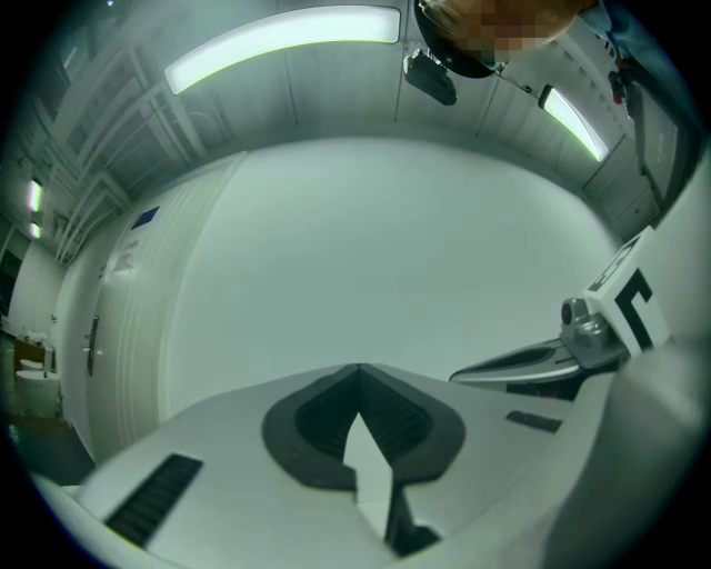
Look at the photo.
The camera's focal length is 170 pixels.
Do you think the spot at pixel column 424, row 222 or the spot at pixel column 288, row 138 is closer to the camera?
spot at pixel column 424, row 222
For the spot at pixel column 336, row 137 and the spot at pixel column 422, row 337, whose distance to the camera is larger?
spot at pixel column 336, row 137
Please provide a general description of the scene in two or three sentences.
The photo is a fisheye view of an indoor space with a broad, plain white wall and bright strip lighting overhead. A pale gripper with dark, ridged parts occupies the foreground, and a white block bearing a bold black pattern appears on the right. A pale door stands on the left, with exposed framework visible above it.
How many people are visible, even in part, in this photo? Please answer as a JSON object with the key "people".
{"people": 1}
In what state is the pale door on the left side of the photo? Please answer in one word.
Shut
